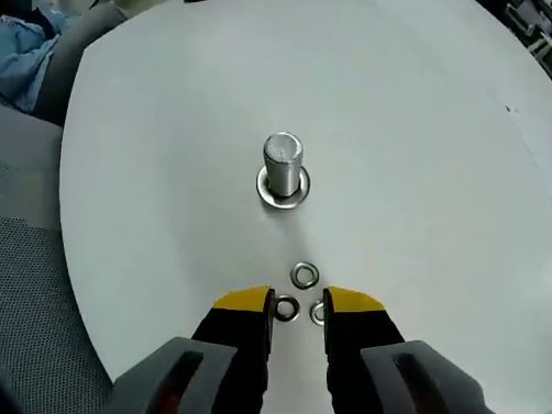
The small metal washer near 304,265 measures 1.9cm across.
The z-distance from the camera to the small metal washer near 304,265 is 15.2cm.
